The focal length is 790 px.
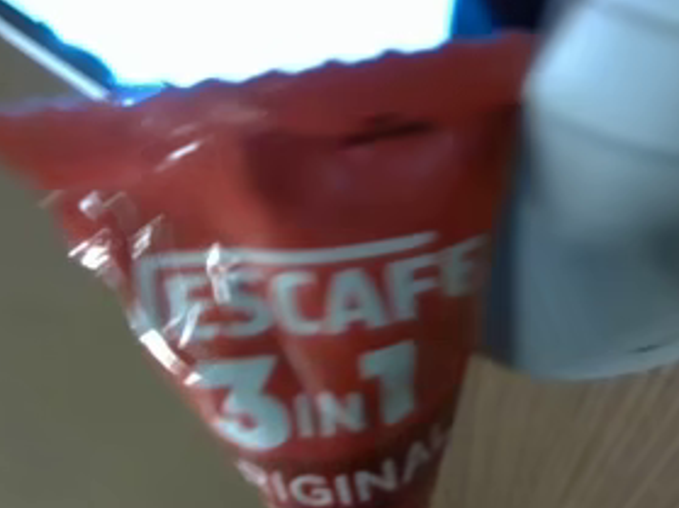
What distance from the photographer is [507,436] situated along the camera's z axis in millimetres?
296

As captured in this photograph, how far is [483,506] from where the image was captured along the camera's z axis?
1.236ft

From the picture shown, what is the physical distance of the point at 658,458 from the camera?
20.2 cm

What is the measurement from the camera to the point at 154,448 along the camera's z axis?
41.3cm

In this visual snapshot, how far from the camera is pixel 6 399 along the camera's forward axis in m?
0.307

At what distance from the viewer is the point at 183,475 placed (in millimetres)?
462

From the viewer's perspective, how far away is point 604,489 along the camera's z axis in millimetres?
241
